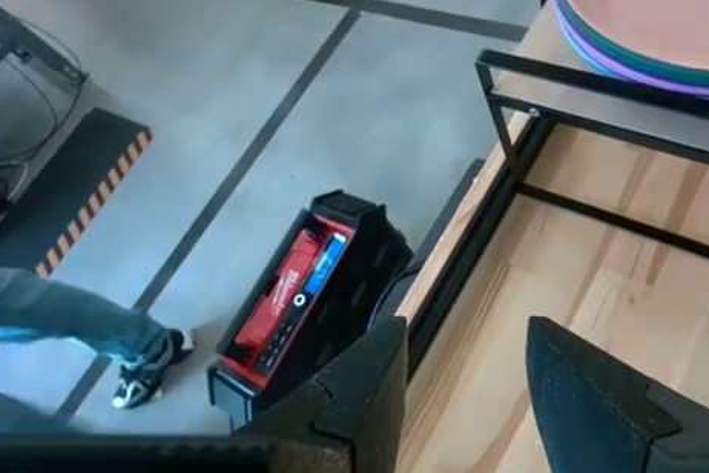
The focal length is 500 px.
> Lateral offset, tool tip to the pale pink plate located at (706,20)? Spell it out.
Right: six inches.
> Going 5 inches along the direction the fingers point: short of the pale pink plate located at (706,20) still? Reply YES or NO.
YES.
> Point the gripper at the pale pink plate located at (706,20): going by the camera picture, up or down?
Up.
